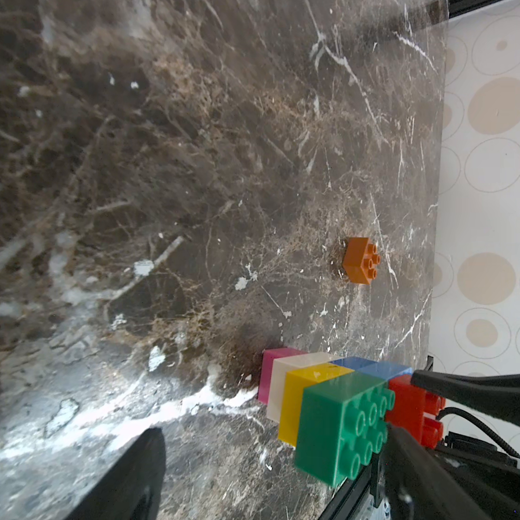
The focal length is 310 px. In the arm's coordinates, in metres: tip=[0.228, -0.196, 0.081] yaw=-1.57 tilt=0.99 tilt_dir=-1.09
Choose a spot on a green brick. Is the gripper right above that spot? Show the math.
Green brick: pixel (344, 433)
Spot straight below the gripper: (142, 383)
Gap right in the image ~ 0.043 m
Gap up in the image ~ -0.016 m
Image right, in the arm's axes = (cos(yaw), sin(yaw)) = (cos(-1.57), sin(-1.57)) = (0.001, -1.000)
Image up, in the arm's axes = (-sin(yaw), cos(yaw)) = (1.000, 0.001)
Move = gap right * image right + gap up * image up = 0.043 * (0.001, -1.000) + (-0.016) * (1.000, 0.001) = (-0.016, -0.043) m
Goal = tip + move = (0.228, -0.196) + (-0.016, -0.043) = (0.212, -0.239) m
Distance to move = sqrt((-0.016)**2 + (-0.043)**2) = 0.046 m
Lined up (within 0.02 m)? 0.046 >= 0.02, so no
